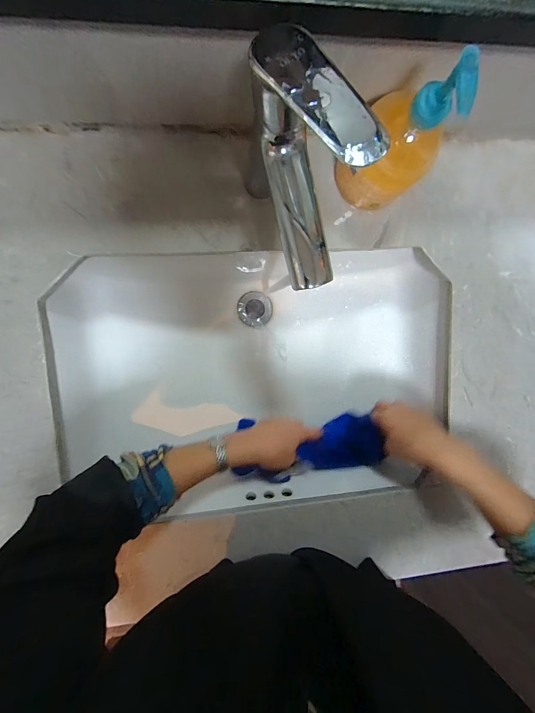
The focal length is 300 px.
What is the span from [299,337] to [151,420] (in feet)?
0.932

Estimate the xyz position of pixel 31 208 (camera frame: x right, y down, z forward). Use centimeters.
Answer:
(-26.0, -16.3, 33.4)

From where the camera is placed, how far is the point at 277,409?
0.541 m

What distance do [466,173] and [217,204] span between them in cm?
31.7

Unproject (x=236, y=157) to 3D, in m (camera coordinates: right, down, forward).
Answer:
(-0.037, -0.231, 0.352)

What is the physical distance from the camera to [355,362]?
1.722ft

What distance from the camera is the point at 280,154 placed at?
0.822 feet

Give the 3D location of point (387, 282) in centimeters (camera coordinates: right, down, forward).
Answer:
(19.6, -12.1, 49.5)

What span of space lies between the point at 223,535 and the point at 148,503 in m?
0.141

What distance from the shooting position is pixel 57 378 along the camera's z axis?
1.257 feet

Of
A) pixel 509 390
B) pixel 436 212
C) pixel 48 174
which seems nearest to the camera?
pixel 48 174

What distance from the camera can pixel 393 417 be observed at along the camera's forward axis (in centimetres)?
41.0

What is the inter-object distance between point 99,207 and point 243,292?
9.67 inches

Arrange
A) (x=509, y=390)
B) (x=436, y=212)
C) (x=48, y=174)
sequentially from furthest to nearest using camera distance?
(x=509, y=390)
(x=436, y=212)
(x=48, y=174)

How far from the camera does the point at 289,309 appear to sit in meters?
0.538

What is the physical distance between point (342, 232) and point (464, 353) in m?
0.235

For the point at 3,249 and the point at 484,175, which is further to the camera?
the point at 484,175

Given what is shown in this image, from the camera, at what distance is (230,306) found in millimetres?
528

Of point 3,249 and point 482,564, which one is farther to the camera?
point 482,564

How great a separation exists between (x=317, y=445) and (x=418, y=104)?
411 mm

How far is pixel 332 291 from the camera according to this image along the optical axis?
1.723 ft

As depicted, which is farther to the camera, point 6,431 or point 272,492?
point 272,492

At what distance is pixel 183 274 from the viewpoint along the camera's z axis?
0.488 m
